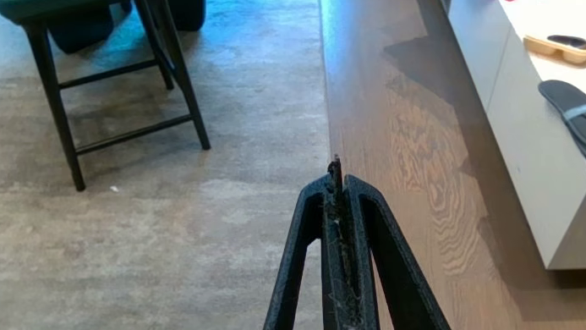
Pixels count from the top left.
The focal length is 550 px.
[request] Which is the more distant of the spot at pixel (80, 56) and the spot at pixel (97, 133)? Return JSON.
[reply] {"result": "spot at pixel (80, 56)"}
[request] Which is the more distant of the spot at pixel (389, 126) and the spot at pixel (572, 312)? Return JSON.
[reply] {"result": "spot at pixel (389, 126)"}
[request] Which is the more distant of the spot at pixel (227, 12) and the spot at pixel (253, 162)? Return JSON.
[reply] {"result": "spot at pixel (227, 12)"}
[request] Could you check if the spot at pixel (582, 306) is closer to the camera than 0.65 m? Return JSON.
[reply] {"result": false}
